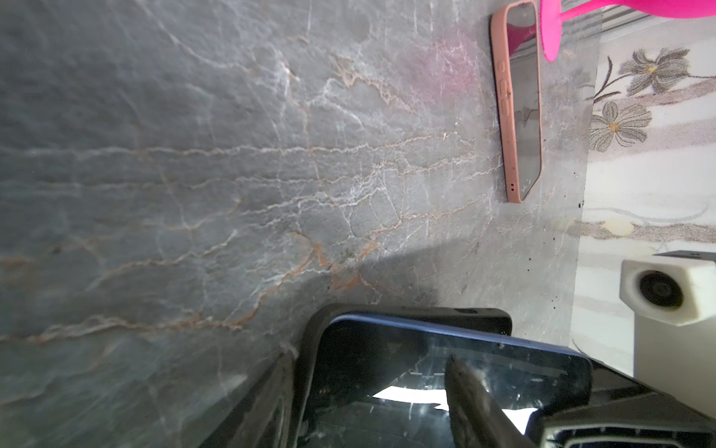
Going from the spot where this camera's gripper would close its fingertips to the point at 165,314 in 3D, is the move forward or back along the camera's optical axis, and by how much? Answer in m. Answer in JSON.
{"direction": "back", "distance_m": 0.023}

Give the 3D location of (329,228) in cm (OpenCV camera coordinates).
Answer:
(-1.5, 0.3, 10.6)

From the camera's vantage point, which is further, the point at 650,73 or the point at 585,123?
the point at 650,73

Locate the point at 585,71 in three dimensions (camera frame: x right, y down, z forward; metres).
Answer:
(0.378, -0.242, 0.430)

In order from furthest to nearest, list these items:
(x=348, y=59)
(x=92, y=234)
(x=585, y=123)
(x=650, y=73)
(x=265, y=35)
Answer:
(x=650, y=73)
(x=585, y=123)
(x=348, y=59)
(x=265, y=35)
(x=92, y=234)

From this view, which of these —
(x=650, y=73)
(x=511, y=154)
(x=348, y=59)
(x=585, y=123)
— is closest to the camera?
(x=348, y=59)

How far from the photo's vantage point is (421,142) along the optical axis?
0.468 feet

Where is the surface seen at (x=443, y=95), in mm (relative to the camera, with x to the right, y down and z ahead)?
(48, -72, 154)

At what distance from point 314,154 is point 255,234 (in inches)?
1.43

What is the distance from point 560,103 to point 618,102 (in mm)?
369

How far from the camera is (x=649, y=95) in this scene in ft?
1.675

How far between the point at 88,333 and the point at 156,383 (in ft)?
0.071

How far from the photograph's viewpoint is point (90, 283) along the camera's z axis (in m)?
0.061

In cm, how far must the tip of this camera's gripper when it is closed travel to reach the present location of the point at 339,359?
1.0

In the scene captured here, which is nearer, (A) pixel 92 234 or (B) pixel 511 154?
(A) pixel 92 234

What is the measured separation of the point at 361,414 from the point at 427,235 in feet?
0.305

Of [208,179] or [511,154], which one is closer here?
[208,179]

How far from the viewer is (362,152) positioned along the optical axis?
115 millimetres

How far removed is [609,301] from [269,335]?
751mm

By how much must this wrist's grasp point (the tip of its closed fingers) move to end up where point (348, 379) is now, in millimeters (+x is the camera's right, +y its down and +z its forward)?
(-6, 6, 2)

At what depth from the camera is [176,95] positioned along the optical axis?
6.9cm

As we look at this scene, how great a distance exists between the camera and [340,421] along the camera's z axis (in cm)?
9.6

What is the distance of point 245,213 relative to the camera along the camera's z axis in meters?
0.084

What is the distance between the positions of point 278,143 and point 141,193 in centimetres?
4.1

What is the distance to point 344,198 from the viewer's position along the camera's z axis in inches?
4.34

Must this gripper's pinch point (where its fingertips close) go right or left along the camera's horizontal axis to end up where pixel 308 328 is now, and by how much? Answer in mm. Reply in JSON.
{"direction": "left", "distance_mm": 23}

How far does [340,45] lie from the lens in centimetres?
10.2
